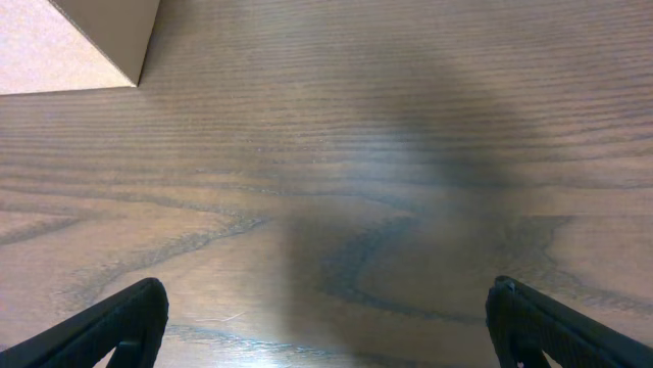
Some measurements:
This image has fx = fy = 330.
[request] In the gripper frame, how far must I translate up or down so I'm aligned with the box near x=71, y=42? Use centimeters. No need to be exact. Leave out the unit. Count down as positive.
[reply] -7
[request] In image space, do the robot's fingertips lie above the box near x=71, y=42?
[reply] no
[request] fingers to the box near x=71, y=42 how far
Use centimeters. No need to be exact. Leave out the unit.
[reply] 22
